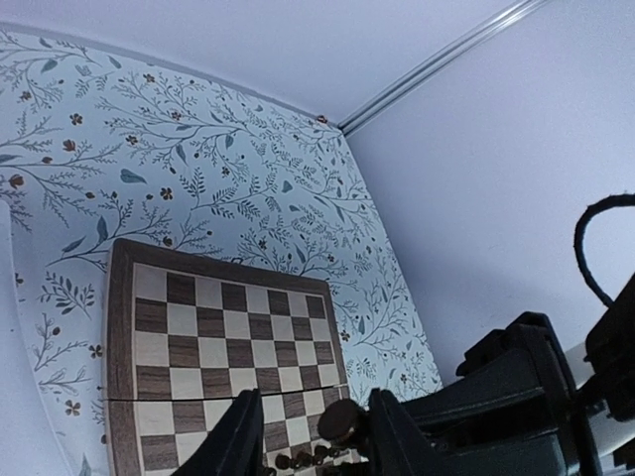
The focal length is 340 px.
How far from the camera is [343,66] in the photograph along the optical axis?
2.101ft

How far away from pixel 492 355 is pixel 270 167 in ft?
1.471

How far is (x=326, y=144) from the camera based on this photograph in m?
0.707

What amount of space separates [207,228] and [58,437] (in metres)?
0.276

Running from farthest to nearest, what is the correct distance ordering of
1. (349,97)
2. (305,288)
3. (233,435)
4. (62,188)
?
(349,97) → (305,288) → (62,188) → (233,435)

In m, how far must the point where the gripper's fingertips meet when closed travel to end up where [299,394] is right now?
0.277

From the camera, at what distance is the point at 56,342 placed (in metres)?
0.211

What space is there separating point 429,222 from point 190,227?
528mm

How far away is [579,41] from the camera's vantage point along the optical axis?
0.482 meters

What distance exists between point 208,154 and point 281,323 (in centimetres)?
24.4

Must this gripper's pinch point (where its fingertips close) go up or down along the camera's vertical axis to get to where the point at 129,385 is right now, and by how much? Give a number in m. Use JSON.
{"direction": "down", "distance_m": 0.068}

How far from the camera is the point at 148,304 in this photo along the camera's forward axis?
0.268 metres

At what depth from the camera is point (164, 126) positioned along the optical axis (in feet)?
1.304

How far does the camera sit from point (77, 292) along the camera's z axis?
9.59 inches

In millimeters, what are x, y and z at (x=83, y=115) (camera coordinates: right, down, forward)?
(-264, -135, 310)

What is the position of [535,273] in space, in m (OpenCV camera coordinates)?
(0.434, 0.078, 0.567)

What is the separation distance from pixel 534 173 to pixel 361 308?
43.6 cm

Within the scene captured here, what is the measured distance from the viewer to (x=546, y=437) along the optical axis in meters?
0.085

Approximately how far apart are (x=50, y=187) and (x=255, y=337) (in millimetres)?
259

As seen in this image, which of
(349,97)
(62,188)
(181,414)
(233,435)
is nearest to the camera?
(233,435)

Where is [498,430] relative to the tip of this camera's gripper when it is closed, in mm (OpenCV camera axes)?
(73, 27, 12)

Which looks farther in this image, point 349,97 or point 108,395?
point 349,97

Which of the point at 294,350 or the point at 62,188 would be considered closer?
the point at 62,188

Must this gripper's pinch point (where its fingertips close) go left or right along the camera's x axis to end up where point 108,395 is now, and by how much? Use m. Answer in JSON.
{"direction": "left", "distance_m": 0.159}

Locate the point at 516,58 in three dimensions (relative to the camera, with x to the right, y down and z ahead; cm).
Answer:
(44.1, -38.3, 58.1)

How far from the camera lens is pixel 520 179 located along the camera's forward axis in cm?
59.0

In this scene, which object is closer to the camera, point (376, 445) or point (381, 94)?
point (376, 445)
